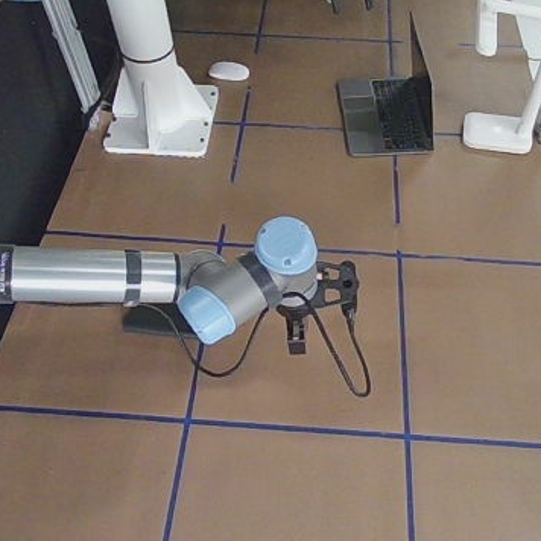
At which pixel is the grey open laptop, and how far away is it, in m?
(395, 114), 1.495 m
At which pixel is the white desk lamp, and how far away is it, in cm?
(487, 132), 143.4 cm
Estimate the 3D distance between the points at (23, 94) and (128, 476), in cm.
89.5
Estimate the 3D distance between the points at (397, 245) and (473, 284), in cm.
18.3
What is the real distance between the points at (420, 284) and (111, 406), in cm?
66.1
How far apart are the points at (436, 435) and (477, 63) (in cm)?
112.7
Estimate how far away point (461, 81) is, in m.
1.585
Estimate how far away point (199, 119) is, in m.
1.455
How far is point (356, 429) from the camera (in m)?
1.012
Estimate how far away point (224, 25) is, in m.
1.730
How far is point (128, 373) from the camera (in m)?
1.076
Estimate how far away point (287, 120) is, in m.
1.484
